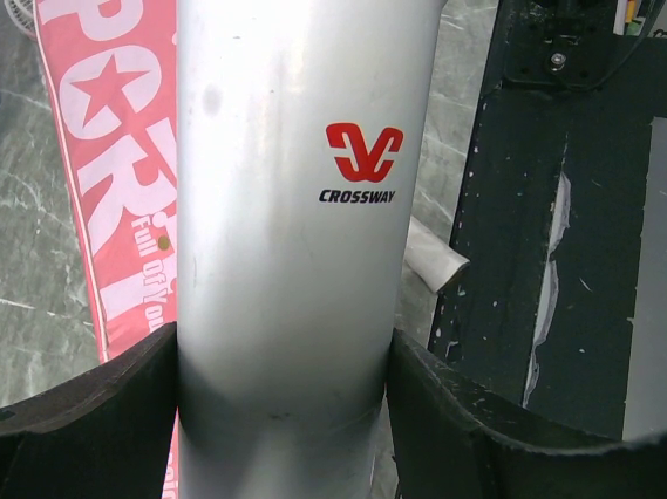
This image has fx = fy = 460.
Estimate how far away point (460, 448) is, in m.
0.08
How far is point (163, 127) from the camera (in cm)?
37.7
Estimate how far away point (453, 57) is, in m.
0.37
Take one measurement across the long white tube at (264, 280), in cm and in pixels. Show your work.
Physical size ≈ 5.6 cm
Endpoints: (178, 280), (397, 281)
Size in the image = sqrt((397 - 178)^2 + (281 - 280)^2) = 219 px
